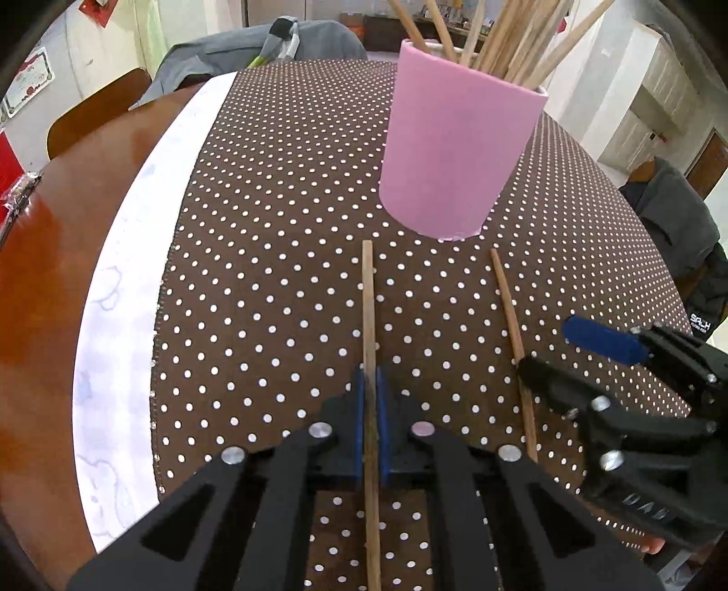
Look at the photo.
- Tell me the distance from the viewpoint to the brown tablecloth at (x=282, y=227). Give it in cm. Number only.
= 14.7
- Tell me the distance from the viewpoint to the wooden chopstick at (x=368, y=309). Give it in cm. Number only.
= 12.8
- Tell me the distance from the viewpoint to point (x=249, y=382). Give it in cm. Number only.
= 10.9
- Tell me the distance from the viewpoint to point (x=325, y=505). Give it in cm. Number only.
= 8.9
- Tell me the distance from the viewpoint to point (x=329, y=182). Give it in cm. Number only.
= 16.7
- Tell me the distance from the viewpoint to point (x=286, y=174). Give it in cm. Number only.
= 16.8
